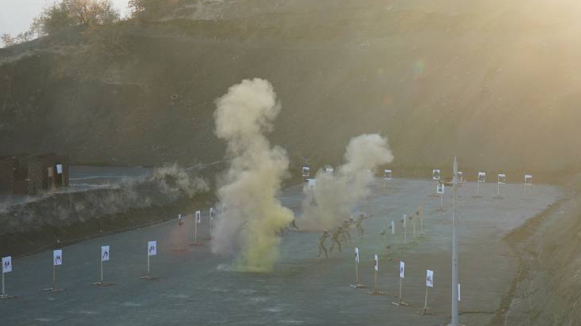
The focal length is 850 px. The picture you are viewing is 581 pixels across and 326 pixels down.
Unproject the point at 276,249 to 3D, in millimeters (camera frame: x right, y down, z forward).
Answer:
(-710, 4367, 43181)

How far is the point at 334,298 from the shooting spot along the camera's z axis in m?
34.6

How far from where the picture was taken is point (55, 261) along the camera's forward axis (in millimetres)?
37700

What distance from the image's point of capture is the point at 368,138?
224 ft

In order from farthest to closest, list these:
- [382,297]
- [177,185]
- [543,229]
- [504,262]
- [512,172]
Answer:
[512,172] → [177,185] → [543,229] → [504,262] → [382,297]

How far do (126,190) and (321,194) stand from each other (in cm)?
1498

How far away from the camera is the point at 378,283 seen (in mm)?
37319

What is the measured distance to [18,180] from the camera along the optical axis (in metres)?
64.2

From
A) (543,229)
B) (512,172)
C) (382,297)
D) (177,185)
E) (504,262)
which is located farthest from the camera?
(512,172)

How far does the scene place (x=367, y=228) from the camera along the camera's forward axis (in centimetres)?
5287

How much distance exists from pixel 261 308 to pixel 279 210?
1162cm

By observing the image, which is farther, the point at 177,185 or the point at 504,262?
the point at 177,185

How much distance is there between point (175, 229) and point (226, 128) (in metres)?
9.53

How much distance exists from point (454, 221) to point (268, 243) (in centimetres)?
2417

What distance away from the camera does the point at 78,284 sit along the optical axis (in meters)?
38.5

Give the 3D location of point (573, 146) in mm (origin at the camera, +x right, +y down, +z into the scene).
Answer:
(26482, -1510, 78582)

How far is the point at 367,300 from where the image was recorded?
34139 millimetres

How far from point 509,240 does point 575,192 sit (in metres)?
21.7

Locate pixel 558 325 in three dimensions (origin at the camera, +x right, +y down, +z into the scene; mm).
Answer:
(7900, 4794, 24833)

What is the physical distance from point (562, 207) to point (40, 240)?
34.8m

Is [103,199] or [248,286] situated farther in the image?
[103,199]

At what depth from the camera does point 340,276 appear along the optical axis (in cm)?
3903

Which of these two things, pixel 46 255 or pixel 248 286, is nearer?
pixel 248 286
